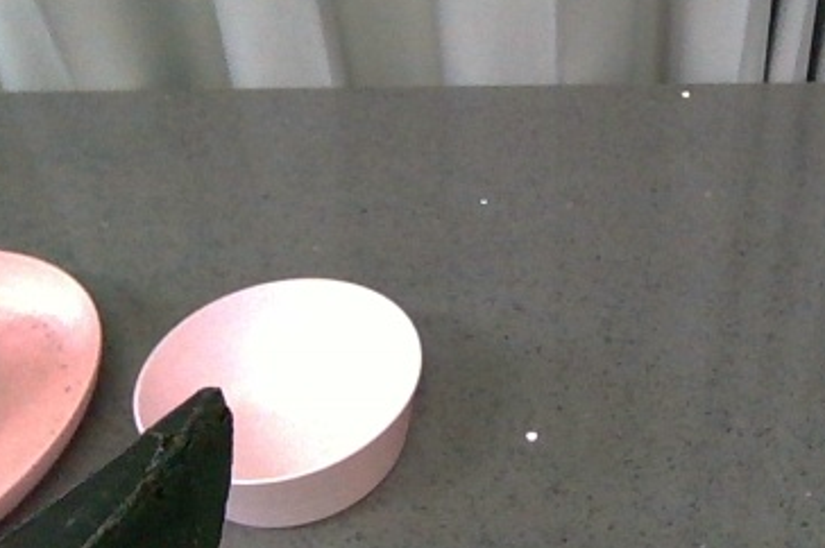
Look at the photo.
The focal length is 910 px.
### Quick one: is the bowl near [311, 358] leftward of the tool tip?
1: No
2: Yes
2: Yes

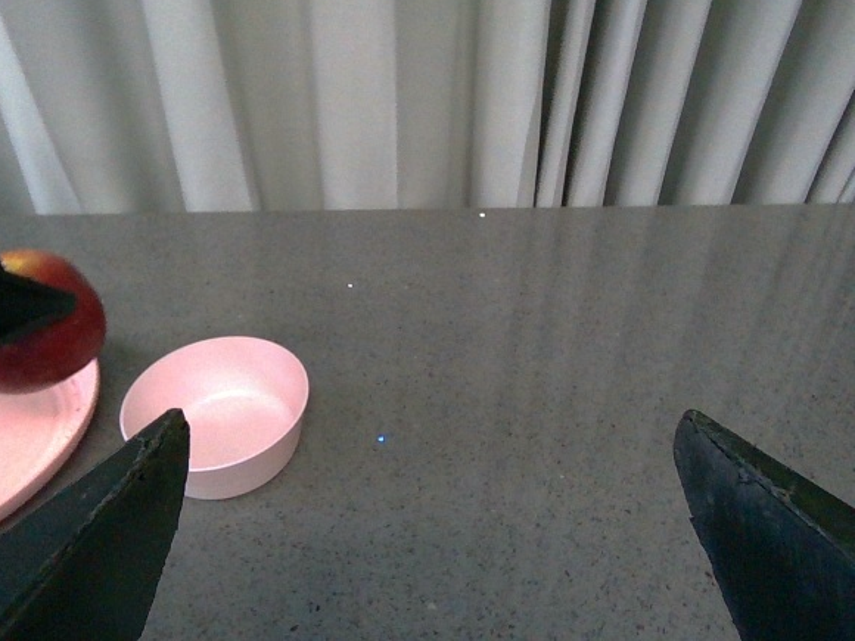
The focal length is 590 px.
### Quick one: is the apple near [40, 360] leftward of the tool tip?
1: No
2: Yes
2: Yes

